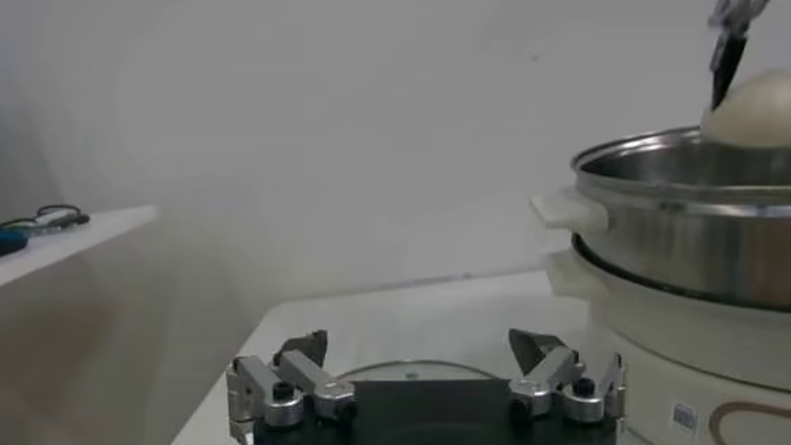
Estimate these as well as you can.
open gripper how much for the handle @ <571, 212>, in millimeters? A rough figure will do. -> 51
Tell me how far into the scene the handle @ <571, 212> sits, measured from the camera. Measure in millimeters. A rough figure will do. -> 341
